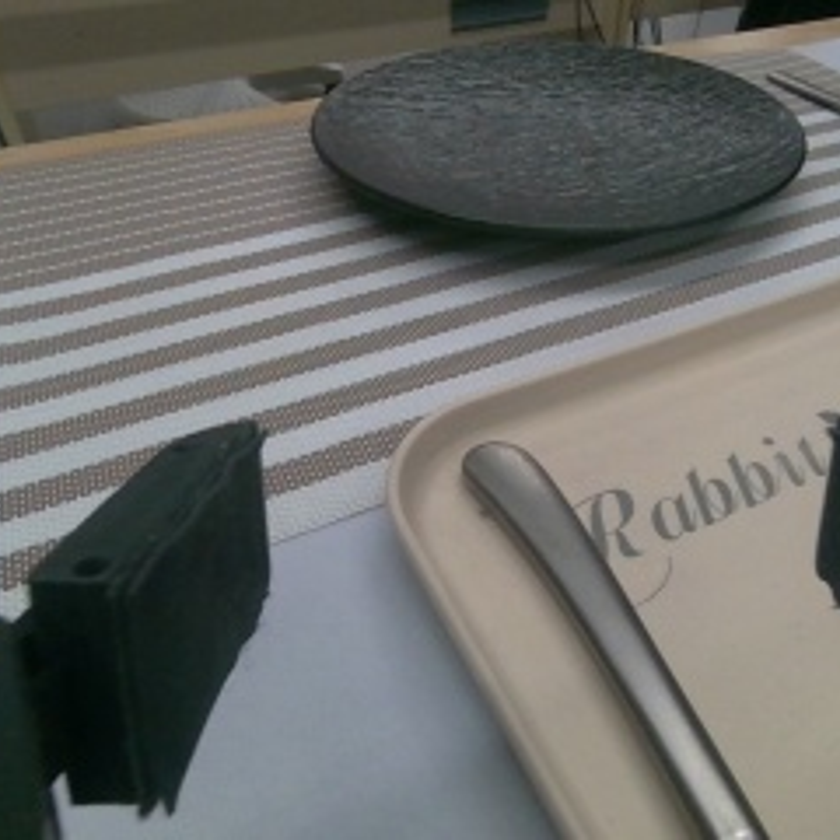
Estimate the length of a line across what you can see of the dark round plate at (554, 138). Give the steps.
Real size ≈ 20.0 cm
Edge pixels: (313, 138), (803, 138)
Size in the image = 803 - 313 = 490 px
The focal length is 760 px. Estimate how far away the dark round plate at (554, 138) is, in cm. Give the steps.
Distance = focal length × real size / size in the image = 760 × 20.0 / 490 = 31.0 cm
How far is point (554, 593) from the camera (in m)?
0.167
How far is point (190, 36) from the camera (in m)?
1.251
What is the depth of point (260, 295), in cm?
26.2
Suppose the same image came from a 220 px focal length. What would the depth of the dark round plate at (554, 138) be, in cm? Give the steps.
Distance = focal length × real size / size in the image = 220 × 20.0 / 490 = 9.0 cm
